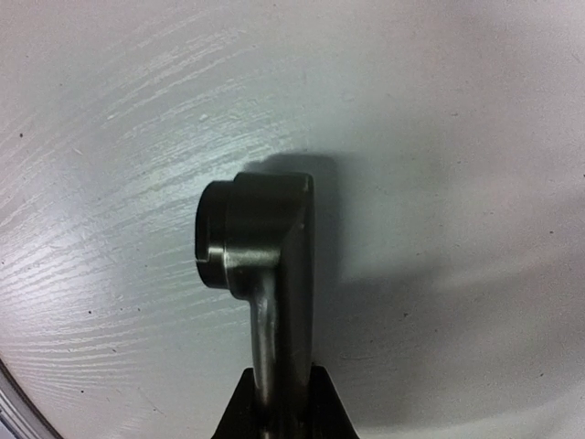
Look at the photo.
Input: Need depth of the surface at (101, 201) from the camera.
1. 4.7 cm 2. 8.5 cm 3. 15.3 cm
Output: 2
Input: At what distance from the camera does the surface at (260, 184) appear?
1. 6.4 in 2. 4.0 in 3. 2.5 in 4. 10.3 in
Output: 3
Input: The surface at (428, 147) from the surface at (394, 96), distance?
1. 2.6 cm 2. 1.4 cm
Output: 2
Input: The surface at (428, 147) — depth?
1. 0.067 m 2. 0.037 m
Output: 1
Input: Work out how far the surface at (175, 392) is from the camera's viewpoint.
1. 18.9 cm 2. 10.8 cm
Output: 2
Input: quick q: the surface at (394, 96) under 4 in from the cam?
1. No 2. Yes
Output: 2
